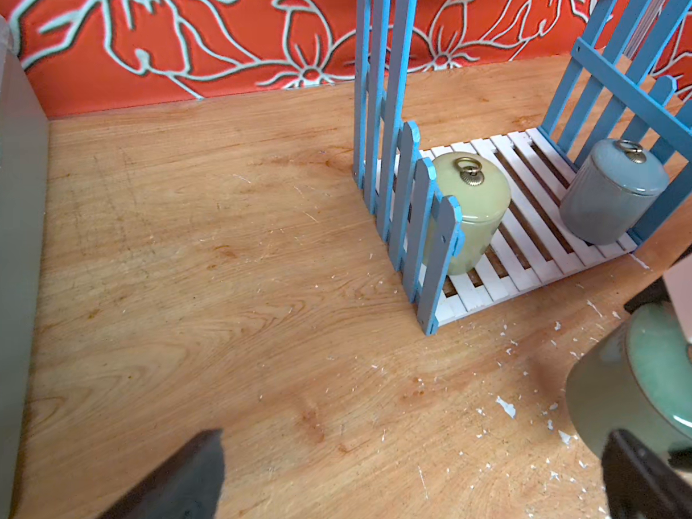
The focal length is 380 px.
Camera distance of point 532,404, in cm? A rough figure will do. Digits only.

33

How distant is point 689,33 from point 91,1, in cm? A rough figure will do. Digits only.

97

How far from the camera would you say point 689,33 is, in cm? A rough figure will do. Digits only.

62

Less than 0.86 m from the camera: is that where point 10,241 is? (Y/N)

Y

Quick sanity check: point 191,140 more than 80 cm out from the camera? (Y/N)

N

